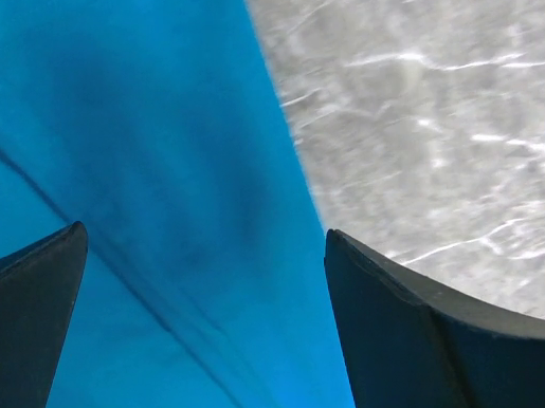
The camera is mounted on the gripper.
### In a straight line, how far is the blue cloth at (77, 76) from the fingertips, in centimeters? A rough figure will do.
The fingertips are 9 centimeters from the blue cloth at (77, 76).

